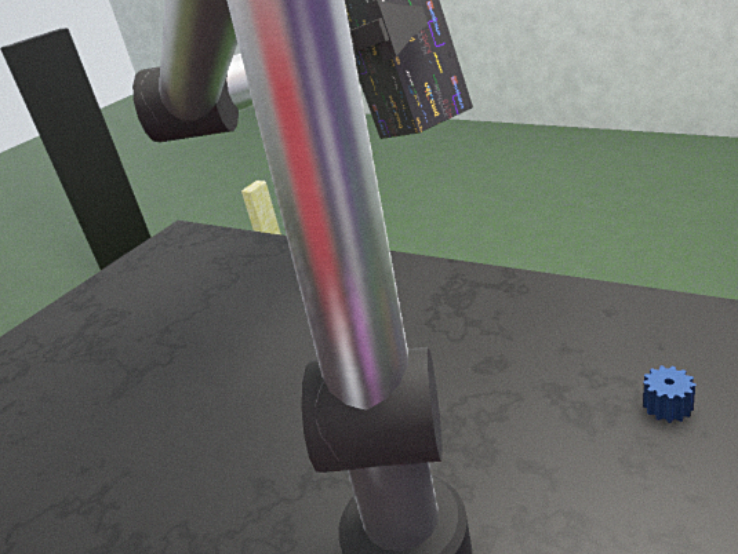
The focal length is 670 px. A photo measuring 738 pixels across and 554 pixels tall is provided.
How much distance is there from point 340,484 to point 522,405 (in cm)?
13.2

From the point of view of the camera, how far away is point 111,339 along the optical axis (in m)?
0.621

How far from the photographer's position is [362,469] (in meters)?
0.310

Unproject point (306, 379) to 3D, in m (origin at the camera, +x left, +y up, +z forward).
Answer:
(0.028, -0.046, 0.302)

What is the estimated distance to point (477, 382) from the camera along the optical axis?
1.579ft

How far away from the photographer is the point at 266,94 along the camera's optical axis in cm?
23.3

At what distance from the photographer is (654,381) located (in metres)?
0.421

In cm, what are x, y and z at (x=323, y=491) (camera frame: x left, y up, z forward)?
(2.8, -13.4, 42.5)

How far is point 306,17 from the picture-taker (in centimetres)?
21.9

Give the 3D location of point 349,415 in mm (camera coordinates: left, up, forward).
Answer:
(8, -60, 291)

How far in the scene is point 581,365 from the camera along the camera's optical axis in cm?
47.5

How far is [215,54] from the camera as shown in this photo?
0.353 metres

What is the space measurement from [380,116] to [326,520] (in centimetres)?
43.4

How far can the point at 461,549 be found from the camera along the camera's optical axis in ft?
1.116

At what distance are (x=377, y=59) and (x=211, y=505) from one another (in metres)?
0.438
